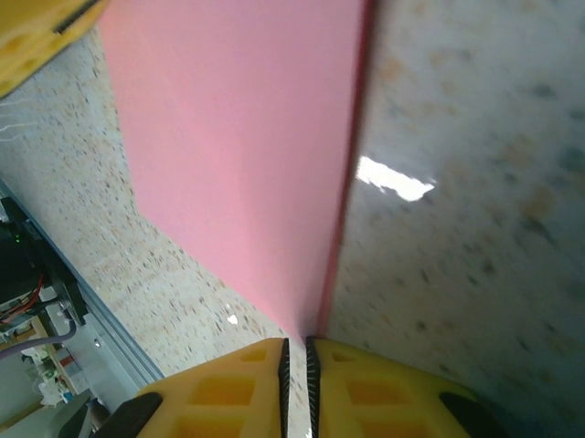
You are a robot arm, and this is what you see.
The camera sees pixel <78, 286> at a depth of 33.8 centimeters.
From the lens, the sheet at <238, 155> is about 8.3 centimeters away.
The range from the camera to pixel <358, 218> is 6.6 centimeters.
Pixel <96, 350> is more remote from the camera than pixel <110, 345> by 7.4 centimeters.
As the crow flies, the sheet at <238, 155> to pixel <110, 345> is 31.5 centimeters.
